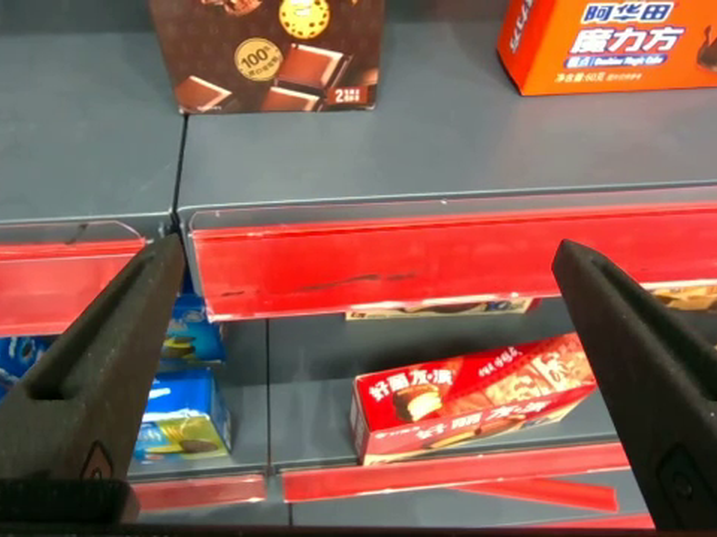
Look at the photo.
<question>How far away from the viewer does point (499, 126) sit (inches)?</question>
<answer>8.8 in</answer>
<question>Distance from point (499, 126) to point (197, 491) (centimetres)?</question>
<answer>47.6 cm</answer>
